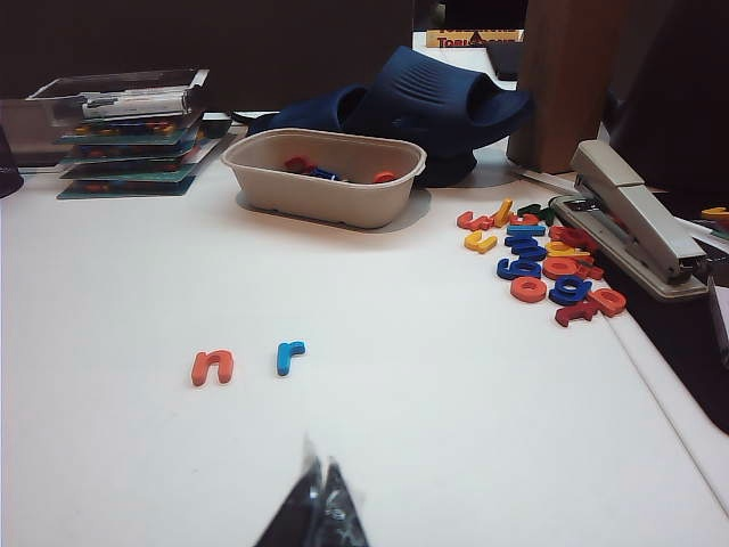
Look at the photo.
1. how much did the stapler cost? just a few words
can't tell from the photo
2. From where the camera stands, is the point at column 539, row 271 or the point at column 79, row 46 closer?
point at column 539, row 271
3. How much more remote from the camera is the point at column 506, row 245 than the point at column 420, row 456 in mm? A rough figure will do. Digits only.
172
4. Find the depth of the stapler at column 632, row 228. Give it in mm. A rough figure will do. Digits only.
385
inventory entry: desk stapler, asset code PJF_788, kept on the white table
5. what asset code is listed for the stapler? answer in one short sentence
the stapler's asset code is PJF_788.
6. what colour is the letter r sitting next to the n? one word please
blue
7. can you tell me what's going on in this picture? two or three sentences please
a white table has colourful plastic letters on it, with a couple set apart near the gripper and a pile of others off to the right. behind them are an oval tub with a few more pieces inside, some dark blue slip-on footwear and a stack of clear packets. a stapler sits at the right side, and the tip of a dark gripper pokes in at the bottom.
